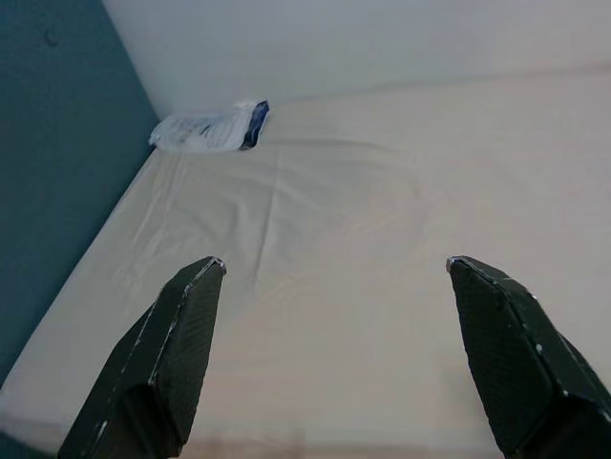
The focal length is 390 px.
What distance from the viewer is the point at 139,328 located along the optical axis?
76 millimetres

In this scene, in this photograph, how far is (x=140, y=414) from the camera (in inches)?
2.70

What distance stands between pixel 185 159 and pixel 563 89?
0.862 m

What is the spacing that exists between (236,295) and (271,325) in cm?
9.3

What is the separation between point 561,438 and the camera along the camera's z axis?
67 millimetres

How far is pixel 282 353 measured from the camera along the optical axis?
504mm

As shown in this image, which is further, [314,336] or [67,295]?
[67,295]

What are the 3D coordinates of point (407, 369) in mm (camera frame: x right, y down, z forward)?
(114, 163, 447)

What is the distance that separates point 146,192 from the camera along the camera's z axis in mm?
877

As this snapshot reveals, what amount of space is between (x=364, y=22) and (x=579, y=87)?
1.595 ft

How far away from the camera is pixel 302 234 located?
2.151ft

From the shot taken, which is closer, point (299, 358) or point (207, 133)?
point (299, 358)

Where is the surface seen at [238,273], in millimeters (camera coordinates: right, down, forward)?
(-113, 76, 636)

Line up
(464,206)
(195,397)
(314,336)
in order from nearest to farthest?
(195,397), (314,336), (464,206)

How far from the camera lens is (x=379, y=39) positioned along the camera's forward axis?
2.904 feet

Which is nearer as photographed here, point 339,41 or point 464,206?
point 464,206

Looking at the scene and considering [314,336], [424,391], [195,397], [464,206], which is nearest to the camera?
[195,397]

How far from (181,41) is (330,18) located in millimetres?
354

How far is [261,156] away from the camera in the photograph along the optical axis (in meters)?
0.865

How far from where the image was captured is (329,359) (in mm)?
480

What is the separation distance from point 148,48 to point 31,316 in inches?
25.45

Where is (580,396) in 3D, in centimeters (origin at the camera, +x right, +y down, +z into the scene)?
(4.4, 2.7, 6.3)

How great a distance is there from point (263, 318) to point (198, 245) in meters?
0.237
